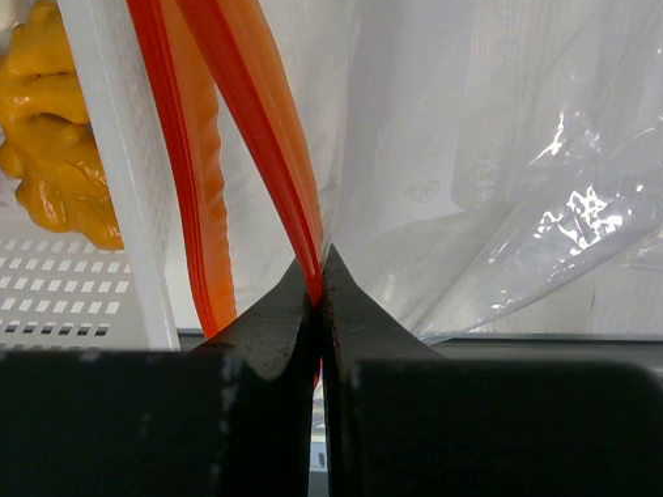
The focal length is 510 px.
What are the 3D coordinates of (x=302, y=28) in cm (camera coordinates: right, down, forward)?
(-1.4, -11.1, 24.2)

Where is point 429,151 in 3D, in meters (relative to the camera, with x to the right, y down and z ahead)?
(0.054, -0.056, 0.276)

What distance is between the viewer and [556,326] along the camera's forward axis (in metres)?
0.336

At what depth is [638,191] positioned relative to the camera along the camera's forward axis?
0.279 m

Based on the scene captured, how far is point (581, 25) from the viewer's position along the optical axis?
234 mm

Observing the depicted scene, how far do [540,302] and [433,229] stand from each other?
0.290 ft

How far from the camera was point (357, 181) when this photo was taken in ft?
0.943

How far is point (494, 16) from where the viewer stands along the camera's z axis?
0.235 metres

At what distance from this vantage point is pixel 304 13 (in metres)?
0.238

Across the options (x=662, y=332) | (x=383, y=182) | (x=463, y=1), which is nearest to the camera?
(x=463, y=1)

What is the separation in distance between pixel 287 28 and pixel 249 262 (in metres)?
0.147

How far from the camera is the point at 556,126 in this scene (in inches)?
10.30

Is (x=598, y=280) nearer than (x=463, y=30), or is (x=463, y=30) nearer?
(x=463, y=30)

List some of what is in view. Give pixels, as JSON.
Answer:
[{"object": "perforated tray wall", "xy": [110, 131]}, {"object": "zipper", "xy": [254, 79]}]

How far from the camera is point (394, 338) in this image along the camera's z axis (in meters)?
0.083

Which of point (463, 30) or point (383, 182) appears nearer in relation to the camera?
point (463, 30)

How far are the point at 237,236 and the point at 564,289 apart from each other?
0.675ft

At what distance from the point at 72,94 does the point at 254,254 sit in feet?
0.450
